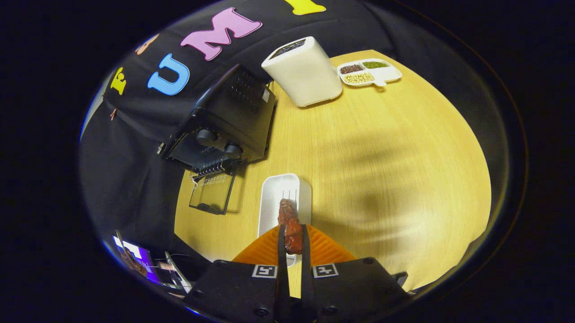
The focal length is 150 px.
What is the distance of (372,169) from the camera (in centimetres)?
19.0

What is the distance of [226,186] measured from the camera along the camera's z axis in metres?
0.358

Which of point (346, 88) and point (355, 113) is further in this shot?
point (346, 88)

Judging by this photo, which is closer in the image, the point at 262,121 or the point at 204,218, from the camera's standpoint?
the point at 262,121

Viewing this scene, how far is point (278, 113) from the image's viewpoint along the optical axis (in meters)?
0.385

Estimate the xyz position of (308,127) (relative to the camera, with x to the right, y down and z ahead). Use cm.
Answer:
(3.5, -9.6, 29.2)

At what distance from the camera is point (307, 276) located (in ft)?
0.198

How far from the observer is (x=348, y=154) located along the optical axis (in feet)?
0.728

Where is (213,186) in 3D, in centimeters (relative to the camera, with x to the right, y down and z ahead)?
(-24.4, 6.8, 41.1)

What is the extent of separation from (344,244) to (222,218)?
0.309m

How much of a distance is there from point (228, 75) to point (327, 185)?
335mm

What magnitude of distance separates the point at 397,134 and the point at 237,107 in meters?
0.290

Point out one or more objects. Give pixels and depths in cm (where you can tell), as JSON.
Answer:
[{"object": "long white plate", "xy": [275, 197], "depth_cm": 23.5}, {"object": "tall white appliance", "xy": [303, 71], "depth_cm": 20.7}, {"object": "black toaster oven", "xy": [229, 118], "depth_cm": 23.3}, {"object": "lit screen", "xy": [135, 258]}, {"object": "yellow wooden table", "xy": [382, 170], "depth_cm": 18.1}]

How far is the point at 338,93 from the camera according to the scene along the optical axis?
25.9 cm

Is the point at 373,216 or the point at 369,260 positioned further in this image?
the point at 373,216

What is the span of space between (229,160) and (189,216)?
43.9cm

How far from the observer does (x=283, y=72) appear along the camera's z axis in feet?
0.695

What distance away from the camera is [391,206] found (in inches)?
6.07
